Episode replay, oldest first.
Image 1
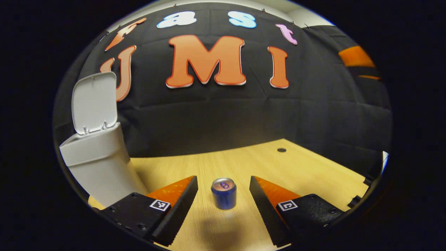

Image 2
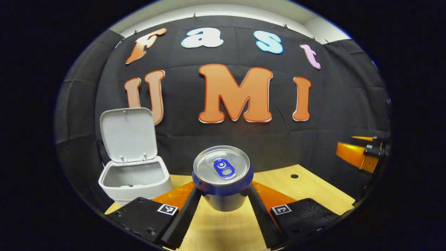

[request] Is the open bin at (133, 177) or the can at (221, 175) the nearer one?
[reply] the can
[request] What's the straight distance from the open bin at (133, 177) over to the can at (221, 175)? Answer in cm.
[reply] approximately 46.6 cm
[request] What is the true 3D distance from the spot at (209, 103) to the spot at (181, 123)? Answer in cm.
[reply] approximately 18.4 cm
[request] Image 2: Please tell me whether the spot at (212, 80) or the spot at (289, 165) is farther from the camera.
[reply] the spot at (289, 165)
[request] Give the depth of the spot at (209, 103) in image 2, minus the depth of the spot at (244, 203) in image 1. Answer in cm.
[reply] 25.4 cm
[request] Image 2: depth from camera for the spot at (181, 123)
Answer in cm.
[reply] approximately 54.2 cm
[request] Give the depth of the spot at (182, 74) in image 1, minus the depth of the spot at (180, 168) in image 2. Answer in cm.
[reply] -12.4 cm
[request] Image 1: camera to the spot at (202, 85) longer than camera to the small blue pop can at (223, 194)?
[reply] yes
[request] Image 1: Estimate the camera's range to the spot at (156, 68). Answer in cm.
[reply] approximately 42.8 cm
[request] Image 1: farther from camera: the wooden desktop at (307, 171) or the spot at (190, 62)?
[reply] the spot at (190, 62)
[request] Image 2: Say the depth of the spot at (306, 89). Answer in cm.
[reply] approximately 53.1 cm
